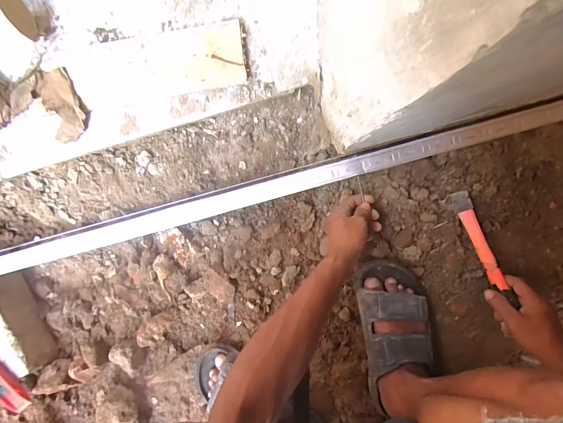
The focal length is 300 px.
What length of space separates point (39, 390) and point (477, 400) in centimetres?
68.6

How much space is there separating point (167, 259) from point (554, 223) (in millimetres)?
663

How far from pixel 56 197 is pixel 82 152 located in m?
0.102

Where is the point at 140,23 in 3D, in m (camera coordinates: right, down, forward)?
(-0.217, -0.288, 0.465)

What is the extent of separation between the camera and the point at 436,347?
0.517 meters

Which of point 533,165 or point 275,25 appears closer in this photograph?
point 275,25

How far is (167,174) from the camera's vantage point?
500 millimetres

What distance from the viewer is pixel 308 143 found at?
19.35 inches

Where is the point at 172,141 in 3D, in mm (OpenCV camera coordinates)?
(-177, -114, 492)

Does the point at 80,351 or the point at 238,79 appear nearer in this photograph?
the point at 238,79

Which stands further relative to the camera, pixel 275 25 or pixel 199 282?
pixel 199 282

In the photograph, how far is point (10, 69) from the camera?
483 mm

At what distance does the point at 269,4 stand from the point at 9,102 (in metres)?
0.428

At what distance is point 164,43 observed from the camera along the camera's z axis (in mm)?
462

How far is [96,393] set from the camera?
1.919ft

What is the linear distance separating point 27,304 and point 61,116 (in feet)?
1.232

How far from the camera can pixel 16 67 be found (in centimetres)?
48.5

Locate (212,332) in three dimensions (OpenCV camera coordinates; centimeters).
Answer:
(-13.0, 22.9, 57.3)

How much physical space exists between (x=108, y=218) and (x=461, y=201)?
0.605 m

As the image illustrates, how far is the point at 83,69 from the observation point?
18.18 inches

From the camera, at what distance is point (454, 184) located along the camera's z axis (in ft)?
1.694
